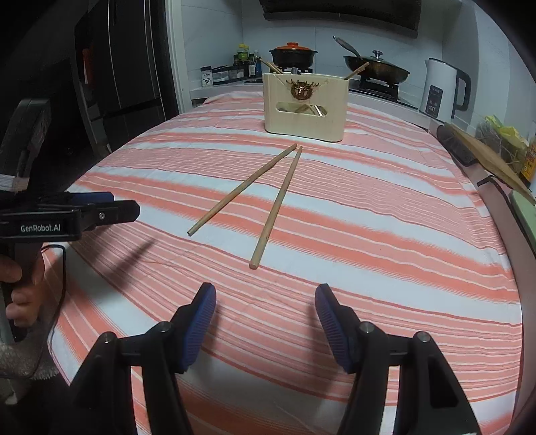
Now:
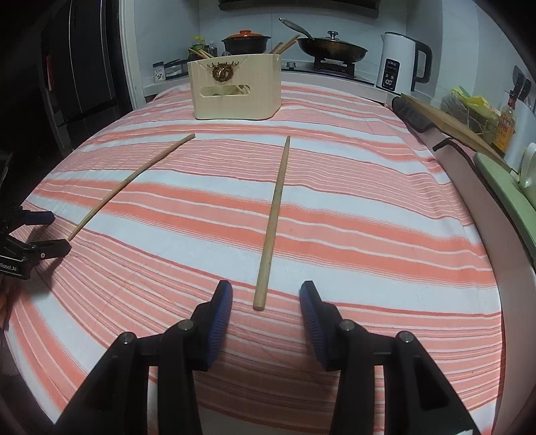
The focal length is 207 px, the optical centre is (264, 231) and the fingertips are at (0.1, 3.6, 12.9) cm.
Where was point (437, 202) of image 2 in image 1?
[481, 234]
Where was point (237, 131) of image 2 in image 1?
[316, 151]
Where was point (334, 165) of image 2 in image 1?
[408, 197]
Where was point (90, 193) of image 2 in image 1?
[166, 195]
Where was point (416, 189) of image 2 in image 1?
[466, 221]
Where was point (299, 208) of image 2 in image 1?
[389, 234]
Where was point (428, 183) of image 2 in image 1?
[474, 216]
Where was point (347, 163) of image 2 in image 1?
[417, 195]
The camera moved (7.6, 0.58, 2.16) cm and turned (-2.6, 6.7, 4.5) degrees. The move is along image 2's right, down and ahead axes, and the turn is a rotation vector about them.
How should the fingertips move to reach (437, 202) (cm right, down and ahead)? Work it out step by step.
Match in image 1: (481, 234)
Lens distortion: too large to triangulate
Estimated depth: about 16.6 cm
Right of the camera: about 19.1 cm
Down from the camera: about -3.2 cm
Offset = (right, down, depth) - fingertips = (19.1, -3.2, 16.6) - (0.1, 3.6, 12.9) = (19.0, -6.8, 3.7) cm
Between the fingers? no
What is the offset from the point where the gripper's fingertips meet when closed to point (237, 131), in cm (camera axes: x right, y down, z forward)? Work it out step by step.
Match in image 1: (316, 151)
Lens distortion: too large to triangulate
Estimated depth: about 27.5 cm
Right of the camera: about -4.0 cm
Down from the camera: about -14.7 cm
Offset = (right, down, depth) - fingertips = (-4.0, -14.7, 27.5) - (0.1, 3.6, 12.9) = (-4.1, -18.3, 14.6) cm
Between the fingers? no
